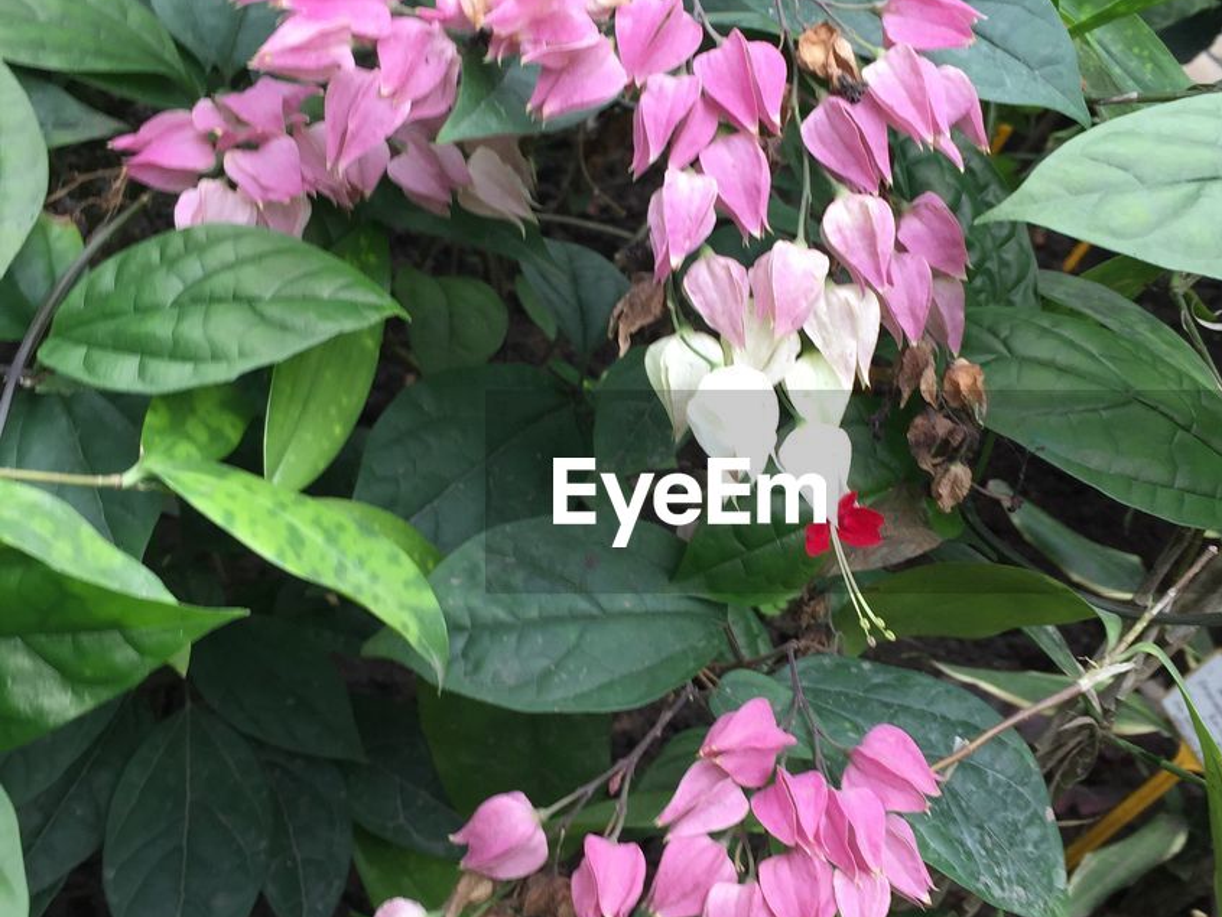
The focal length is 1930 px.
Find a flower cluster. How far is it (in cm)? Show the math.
Pixel: (753, 859)
Endpoints: (464, 862), (923, 862)
Size in the image = 923 - 464 = 459 px
Actual size: about 15.6 cm
Distance from the camera = focal length * actual size / size in the image = 1930 * 15.6 / 459 = 65.6 cm
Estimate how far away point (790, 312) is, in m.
0.633
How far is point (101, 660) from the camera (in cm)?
57.1
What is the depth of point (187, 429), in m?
0.673
